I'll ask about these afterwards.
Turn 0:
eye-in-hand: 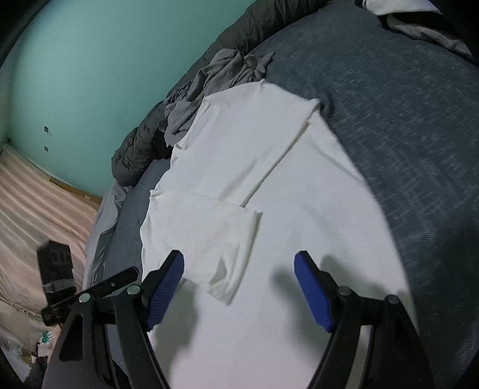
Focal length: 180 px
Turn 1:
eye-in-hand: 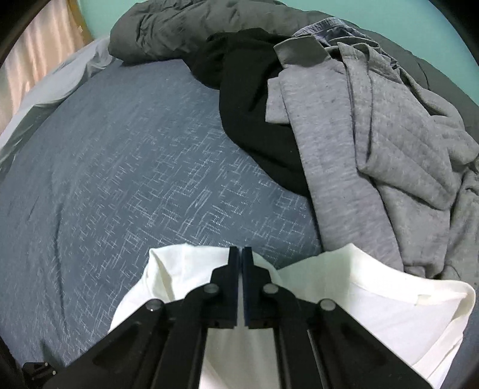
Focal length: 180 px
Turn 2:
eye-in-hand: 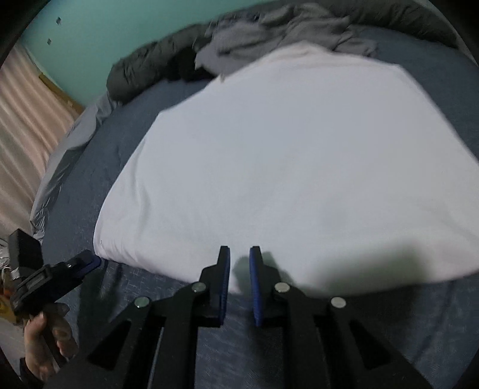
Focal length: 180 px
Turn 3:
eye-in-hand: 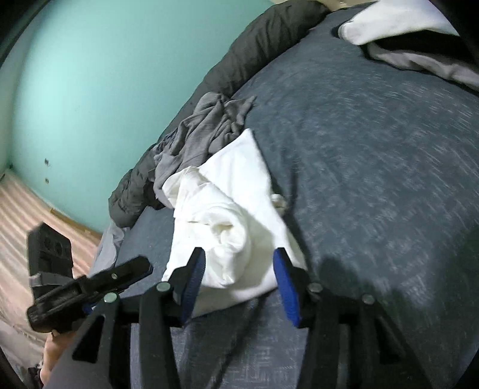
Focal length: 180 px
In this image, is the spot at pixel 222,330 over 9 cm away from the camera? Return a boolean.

true

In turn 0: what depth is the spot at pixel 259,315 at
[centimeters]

14.7 cm

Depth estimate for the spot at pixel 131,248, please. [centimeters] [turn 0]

58.6 cm

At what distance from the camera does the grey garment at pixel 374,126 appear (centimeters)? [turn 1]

10.6 cm

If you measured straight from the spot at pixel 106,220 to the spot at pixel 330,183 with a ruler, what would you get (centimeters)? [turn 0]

147.1 cm

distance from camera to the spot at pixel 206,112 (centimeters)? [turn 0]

42.0 cm

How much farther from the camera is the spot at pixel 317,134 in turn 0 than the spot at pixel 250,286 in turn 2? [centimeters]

6.4 cm

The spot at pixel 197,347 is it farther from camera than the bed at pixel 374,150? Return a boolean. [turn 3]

true

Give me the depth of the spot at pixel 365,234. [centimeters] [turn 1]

11.3 cm

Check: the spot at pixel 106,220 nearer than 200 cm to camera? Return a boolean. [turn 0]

true

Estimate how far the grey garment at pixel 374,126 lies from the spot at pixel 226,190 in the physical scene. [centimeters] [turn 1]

14.3 cm

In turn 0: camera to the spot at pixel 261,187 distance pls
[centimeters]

22.2 cm

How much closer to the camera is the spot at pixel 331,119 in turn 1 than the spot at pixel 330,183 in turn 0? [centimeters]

2.1 cm

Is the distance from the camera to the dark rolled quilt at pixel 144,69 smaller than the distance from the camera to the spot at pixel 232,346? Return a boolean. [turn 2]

false

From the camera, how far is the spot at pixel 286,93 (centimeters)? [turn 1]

15.7 cm

